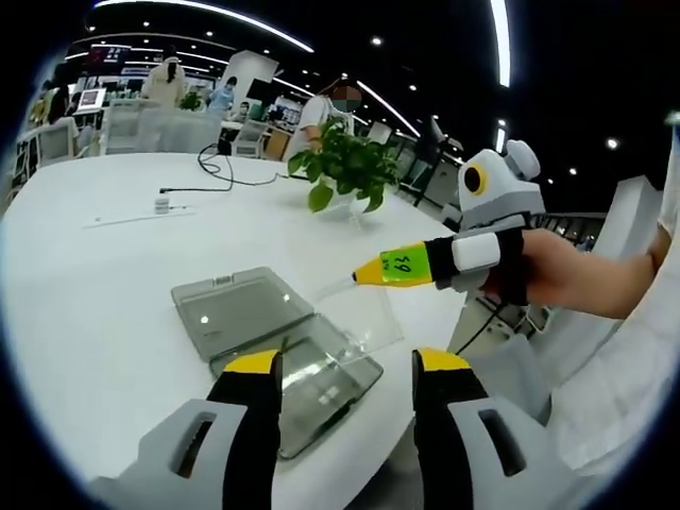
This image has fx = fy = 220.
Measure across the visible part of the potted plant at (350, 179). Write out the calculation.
Actual span ≈ 26.3 cm
Opposite edges: (318, 149), (379, 206)
Span in the image = √((379 - 318)² + (206 - 149)²) = 83 px
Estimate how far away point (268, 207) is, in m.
0.613
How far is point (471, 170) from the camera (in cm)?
16.9
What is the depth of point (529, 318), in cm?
162.6
